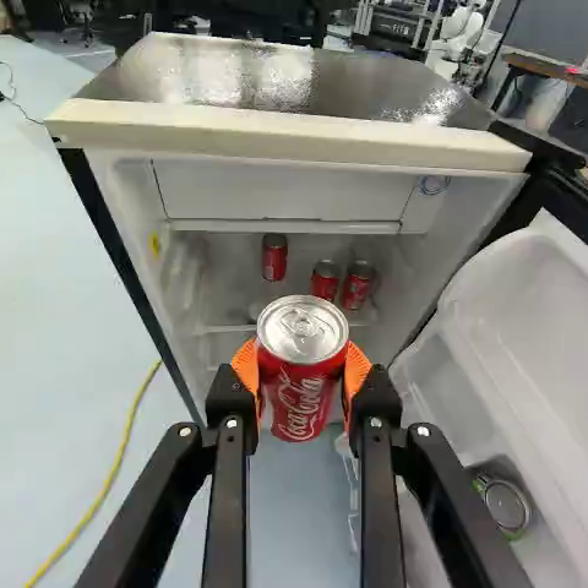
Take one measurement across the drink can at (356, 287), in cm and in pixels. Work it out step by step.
Physical span ≈ 10.7 cm
Endpoints: (351, 309), (364, 260)
Span in pixels = √((364 - 351)² + (309 - 260)²) = 51 px
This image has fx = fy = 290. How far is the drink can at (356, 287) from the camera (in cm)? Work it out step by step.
Distance from the camera = focal length × physical span / span in pixels = 290 × 10.7 / 51 = 60.8 cm
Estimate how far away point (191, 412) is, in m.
0.701
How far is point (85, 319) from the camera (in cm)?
102.1
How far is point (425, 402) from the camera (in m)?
0.405
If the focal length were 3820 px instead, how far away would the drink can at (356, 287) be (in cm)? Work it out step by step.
Distance from the camera = focal length × physical span / span in pixels = 3820 × 10.7 / 51 = 801.5 cm
